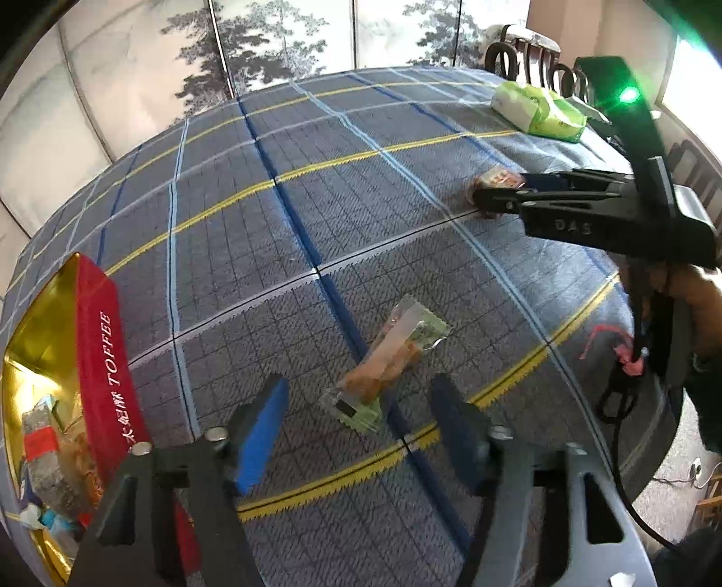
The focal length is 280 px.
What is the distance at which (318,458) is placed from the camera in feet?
0.379

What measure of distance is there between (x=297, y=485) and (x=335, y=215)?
0.169 meters

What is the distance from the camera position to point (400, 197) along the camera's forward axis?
0.199 metres

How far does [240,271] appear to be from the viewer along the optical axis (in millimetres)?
169

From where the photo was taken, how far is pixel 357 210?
7.54 inches

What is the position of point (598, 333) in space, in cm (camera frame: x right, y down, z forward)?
(16.5, 1.8, 13.9)

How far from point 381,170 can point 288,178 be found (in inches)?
3.16

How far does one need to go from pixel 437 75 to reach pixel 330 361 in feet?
1.969

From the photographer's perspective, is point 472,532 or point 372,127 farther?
point 372,127

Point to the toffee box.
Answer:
(104, 361)

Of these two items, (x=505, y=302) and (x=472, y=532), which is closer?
(x=472, y=532)

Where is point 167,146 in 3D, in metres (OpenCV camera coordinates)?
(-0.295, -0.246, 0.297)

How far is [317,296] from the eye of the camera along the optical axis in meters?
0.158

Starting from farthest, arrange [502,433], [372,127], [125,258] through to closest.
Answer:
[372,127] > [125,258] > [502,433]

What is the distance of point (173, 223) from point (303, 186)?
12.3 cm

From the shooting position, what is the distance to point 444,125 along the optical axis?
26.7cm

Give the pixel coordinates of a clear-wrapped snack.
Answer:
(383, 365)

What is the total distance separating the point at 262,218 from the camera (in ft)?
0.632

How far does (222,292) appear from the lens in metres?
0.162
